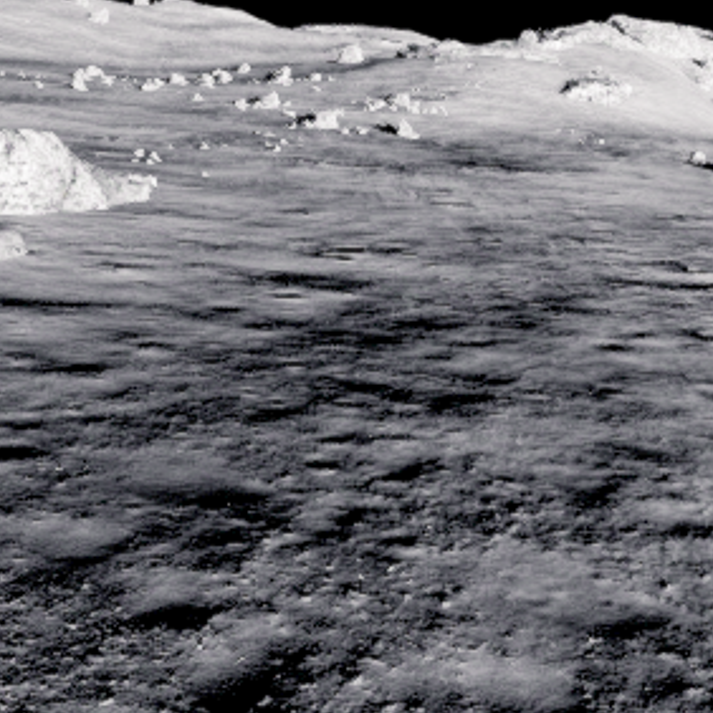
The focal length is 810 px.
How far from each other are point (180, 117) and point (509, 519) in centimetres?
4701

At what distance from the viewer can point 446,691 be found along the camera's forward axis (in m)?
6.50

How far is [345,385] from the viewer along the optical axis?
41.1 ft

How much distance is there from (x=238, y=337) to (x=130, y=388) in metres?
3.04

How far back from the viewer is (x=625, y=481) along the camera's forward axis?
412 inches

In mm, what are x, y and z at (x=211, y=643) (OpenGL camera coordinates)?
(-1106, -2146, -6712)

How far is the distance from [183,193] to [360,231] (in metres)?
7.05

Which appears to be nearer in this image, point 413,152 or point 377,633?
point 377,633

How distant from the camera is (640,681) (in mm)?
6899

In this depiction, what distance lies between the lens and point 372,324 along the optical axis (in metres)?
15.9

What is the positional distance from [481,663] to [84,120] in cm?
4215

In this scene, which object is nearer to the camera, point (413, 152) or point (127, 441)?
point (127, 441)

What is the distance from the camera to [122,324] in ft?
46.0

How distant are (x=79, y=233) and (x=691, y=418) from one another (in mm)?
14543

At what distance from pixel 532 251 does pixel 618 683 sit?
18.7 meters

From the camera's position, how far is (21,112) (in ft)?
139

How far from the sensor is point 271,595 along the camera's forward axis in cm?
738

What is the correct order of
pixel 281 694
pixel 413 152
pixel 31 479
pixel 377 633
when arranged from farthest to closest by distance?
pixel 413 152 > pixel 31 479 > pixel 377 633 > pixel 281 694

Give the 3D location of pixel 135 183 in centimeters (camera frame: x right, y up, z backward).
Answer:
(-710, 570, -2576)

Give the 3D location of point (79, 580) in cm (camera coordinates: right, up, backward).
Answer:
(-232, -181, -728)

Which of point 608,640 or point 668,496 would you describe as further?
point 668,496

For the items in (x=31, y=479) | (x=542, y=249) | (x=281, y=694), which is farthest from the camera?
(x=542, y=249)

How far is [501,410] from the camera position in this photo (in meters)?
12.3
